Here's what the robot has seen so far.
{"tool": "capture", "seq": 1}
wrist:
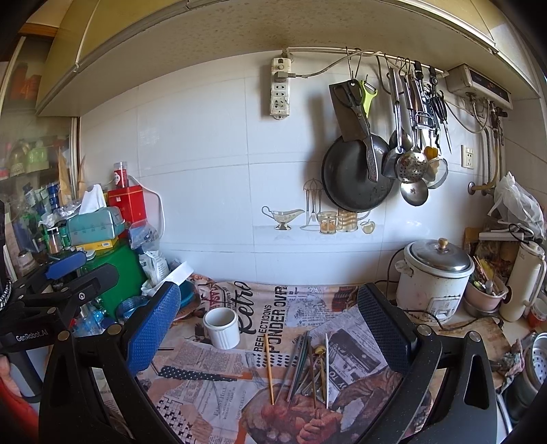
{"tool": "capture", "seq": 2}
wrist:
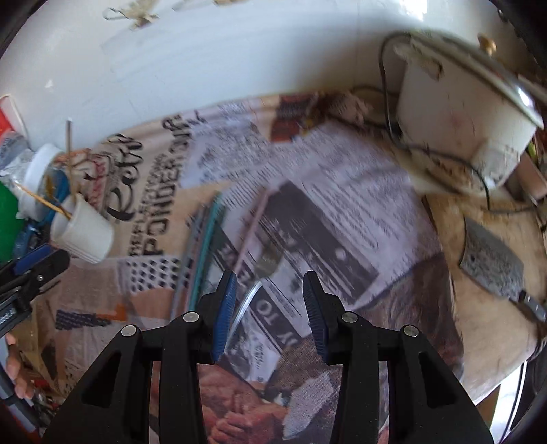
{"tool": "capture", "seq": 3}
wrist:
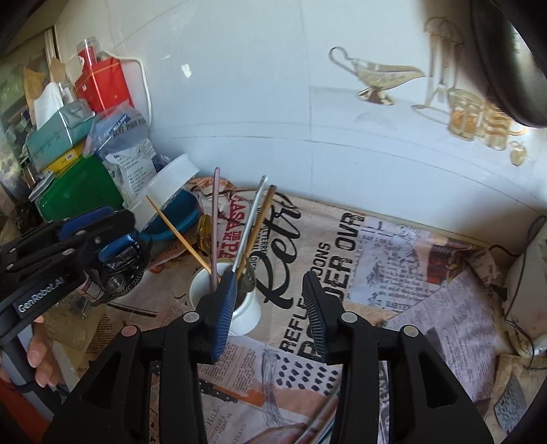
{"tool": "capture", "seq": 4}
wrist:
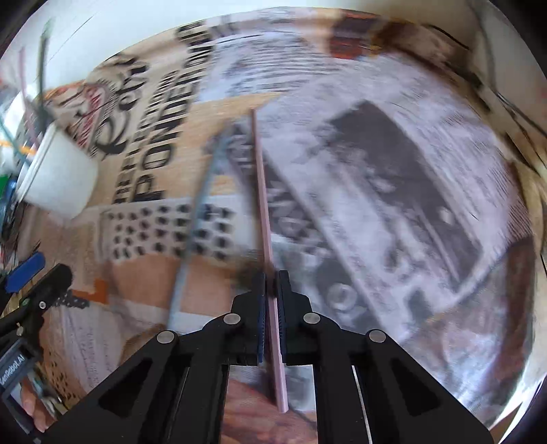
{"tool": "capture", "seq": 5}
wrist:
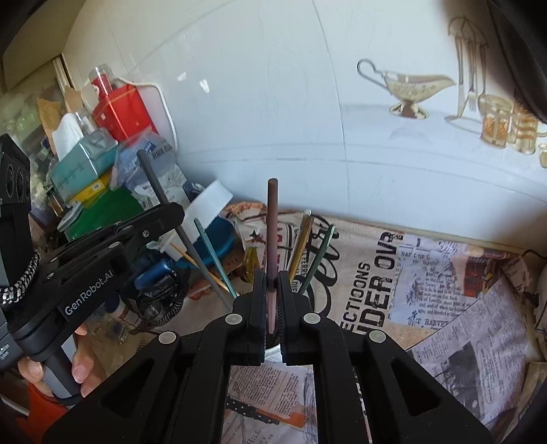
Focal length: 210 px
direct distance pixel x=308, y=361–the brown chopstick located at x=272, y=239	0.076 m
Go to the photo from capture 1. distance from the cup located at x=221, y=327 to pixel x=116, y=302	0.375 m
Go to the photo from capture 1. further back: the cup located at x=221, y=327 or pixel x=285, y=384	The cup located at x=221, y=327
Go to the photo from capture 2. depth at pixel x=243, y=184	0.299 m
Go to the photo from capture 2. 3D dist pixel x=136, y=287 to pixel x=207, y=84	0.355 m
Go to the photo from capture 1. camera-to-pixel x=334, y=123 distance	0.564 m
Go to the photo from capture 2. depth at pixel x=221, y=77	0.301 m
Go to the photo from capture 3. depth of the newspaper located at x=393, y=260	0.346 m
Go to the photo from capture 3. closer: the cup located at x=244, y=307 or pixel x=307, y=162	The cup located at x=244, y=307
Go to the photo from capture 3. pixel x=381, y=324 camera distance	0.273 m
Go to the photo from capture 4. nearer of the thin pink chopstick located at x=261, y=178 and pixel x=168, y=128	The thin pink chopstick located at x=261, y=178
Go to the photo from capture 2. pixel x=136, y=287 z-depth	0.244 m
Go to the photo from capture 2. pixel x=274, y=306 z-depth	0.215 m
